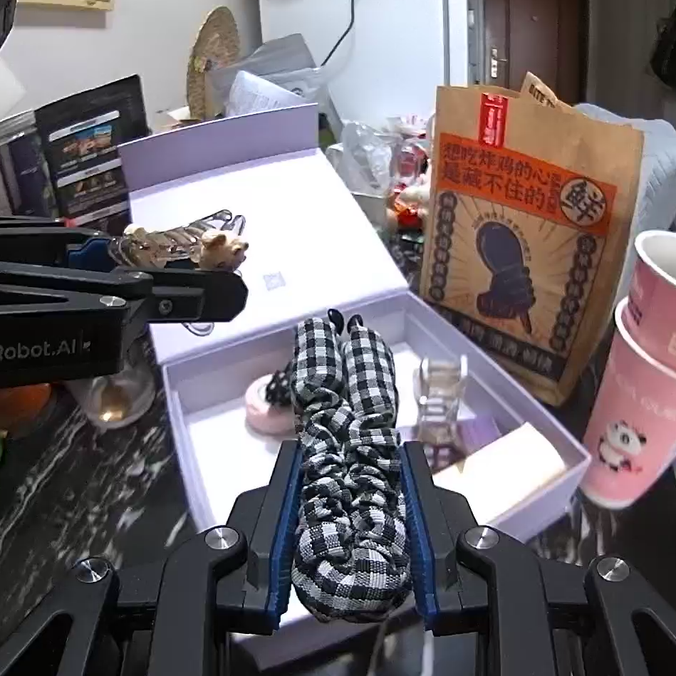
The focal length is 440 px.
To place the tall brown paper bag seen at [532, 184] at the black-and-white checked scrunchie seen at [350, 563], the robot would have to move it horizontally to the left in the image.
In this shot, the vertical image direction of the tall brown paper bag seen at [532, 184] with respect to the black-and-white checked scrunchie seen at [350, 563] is up.
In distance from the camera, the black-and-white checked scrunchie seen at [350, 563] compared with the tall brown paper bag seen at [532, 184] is closer.
